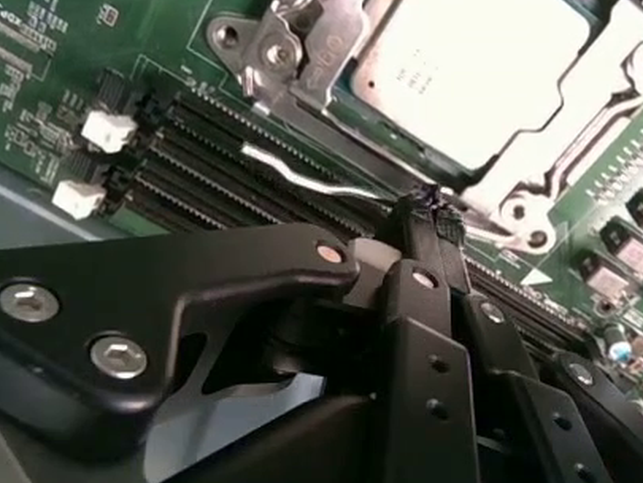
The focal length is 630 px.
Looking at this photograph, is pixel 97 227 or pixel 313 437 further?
pixel 97 227

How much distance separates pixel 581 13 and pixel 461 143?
0.124 ft

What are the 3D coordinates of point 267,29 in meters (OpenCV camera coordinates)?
(-0.012, -0.047, 0.143)

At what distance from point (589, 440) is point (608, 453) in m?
0.016

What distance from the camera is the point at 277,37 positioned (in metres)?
0.142

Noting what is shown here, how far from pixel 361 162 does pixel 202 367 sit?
78 mm

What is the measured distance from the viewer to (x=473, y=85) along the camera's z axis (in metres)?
0.141

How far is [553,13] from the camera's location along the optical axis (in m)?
0.133

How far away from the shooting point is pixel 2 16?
6.07 inches

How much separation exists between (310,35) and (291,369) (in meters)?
0.075

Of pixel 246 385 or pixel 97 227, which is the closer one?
pixel 246 385

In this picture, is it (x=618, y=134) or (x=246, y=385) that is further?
(x=618, y=134)

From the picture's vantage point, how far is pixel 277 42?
0.143 metres

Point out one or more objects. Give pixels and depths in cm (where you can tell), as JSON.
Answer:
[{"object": "thin wire locking lever", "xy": [294, 175]}, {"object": "silvery cpu cover", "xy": [315, 13], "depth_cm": 14.1}]

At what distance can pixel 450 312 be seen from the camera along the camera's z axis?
0.114 m

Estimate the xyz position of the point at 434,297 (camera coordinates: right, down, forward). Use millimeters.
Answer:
(21, 11, 116)

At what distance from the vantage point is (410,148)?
156mm

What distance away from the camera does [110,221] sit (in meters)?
0.177
